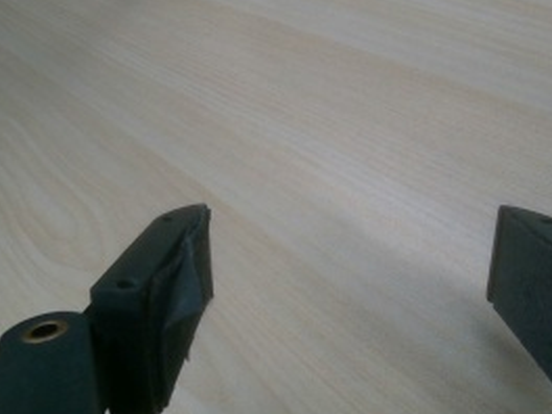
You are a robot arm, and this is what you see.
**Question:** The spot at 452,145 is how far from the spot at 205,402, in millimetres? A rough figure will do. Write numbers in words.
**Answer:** one hundred fourteen millimetres

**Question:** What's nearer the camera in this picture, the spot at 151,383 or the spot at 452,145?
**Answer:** the spot at 151,383

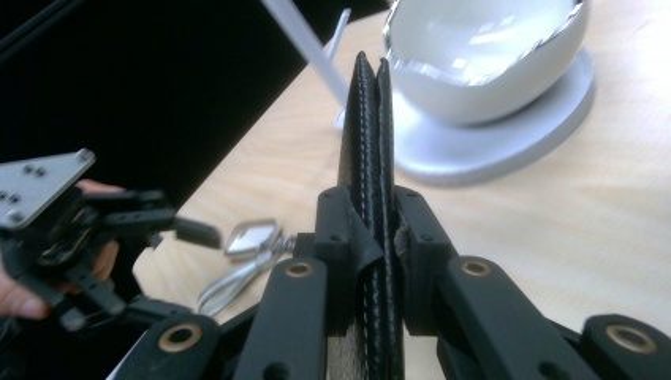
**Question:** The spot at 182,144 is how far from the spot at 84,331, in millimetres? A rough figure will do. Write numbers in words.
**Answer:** five hundred eighty-one millimetres

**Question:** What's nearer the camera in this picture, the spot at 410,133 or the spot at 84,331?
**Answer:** the spot at 84,331

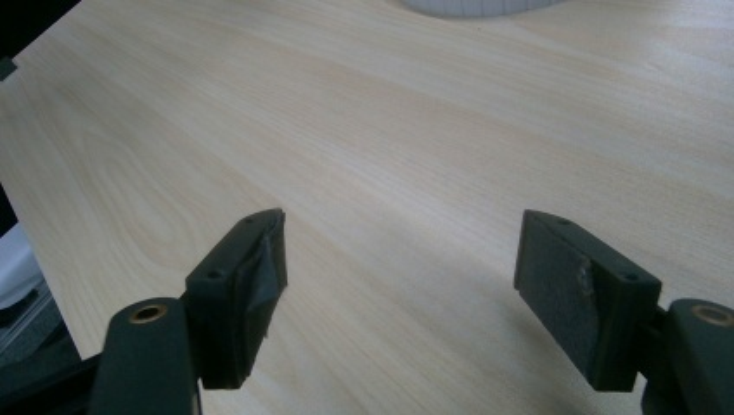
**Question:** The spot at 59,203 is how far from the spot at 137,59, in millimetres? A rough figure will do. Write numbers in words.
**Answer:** one hundred twenty-nine millimetres

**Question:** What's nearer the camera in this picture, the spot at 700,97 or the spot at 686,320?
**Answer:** the spot at 686,320

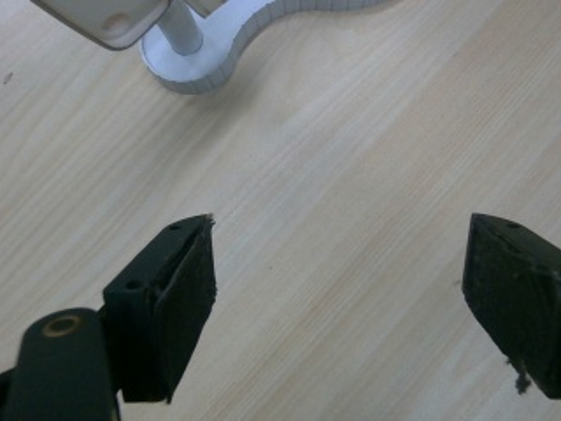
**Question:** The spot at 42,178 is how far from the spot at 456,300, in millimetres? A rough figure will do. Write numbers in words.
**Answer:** two hundred sixty-one millimetres

